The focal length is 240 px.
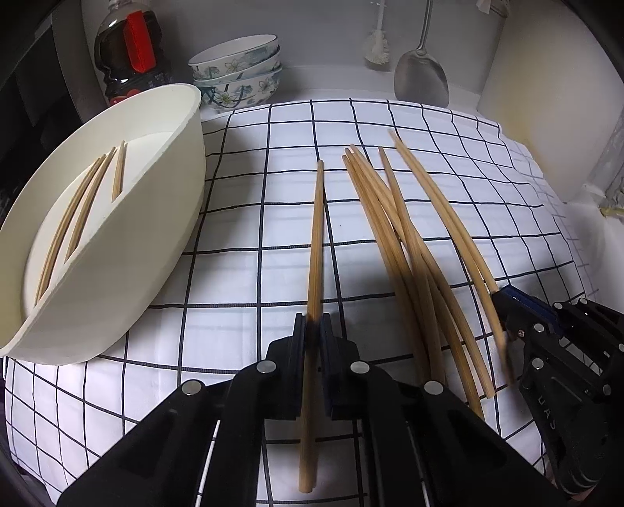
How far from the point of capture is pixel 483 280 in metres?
0.14

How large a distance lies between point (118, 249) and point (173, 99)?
0.18 m

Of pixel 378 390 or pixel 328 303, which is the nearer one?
pixel 378 390

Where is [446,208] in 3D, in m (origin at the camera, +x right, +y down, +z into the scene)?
(0.113, -0.044, 0.176)

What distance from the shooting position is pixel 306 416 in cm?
10.4

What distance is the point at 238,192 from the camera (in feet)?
0.60

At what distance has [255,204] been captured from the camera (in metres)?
0.17

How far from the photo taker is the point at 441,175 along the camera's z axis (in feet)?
0.66

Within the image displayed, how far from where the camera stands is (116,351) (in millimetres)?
112

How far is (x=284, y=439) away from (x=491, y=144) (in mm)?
393

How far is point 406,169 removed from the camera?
203 mm

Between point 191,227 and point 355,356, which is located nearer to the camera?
point 355,356

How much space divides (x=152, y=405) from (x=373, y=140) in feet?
0.96

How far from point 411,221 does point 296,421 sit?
155 millimetres

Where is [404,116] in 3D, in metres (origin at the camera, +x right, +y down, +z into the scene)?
(0.112, -0.176, 0.238)

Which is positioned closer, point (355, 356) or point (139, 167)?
point (355, 356)

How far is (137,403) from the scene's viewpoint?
9.7 cm

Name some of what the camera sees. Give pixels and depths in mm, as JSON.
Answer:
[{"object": "chopsticks", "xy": [389, 236], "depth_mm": 158}, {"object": "counter", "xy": [389, 129], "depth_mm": 232}]
